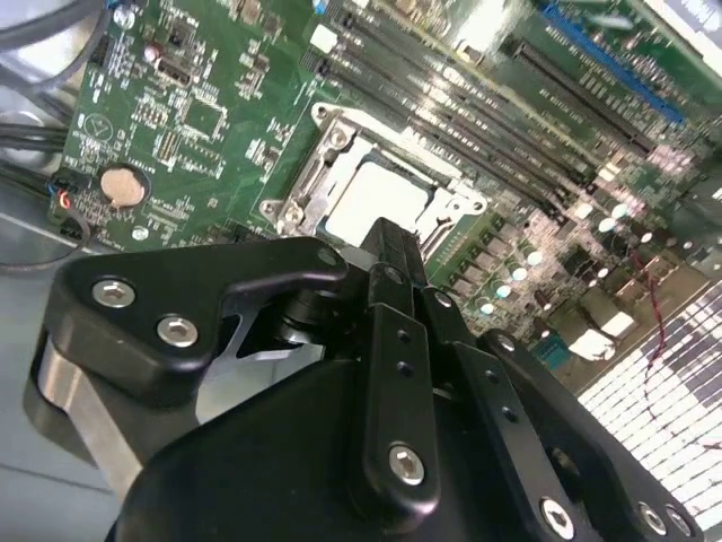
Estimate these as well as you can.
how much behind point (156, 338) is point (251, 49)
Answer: 0.126 m
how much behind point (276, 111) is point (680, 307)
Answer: 0.031 m
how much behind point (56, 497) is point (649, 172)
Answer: 0.092 m
